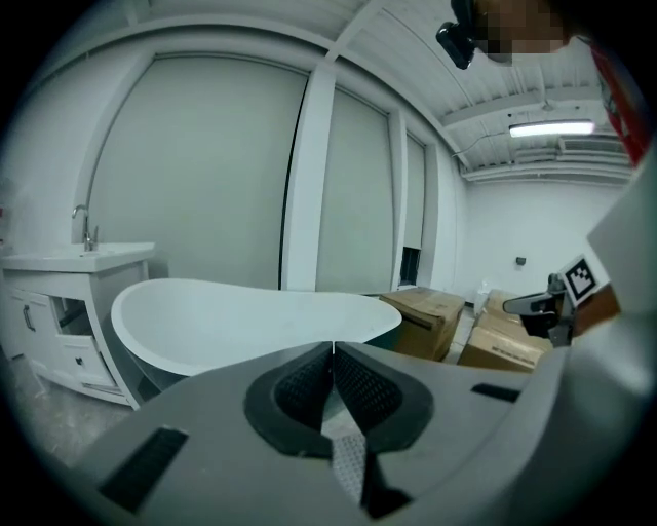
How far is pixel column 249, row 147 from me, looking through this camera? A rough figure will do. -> 0.9 metres.
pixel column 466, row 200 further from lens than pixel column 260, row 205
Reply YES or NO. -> YES.
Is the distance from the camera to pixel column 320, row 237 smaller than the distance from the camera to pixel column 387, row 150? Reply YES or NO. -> YES.
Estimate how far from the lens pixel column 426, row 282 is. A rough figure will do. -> 2.0 metres.
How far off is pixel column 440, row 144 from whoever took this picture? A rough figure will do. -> 1.8 metres.
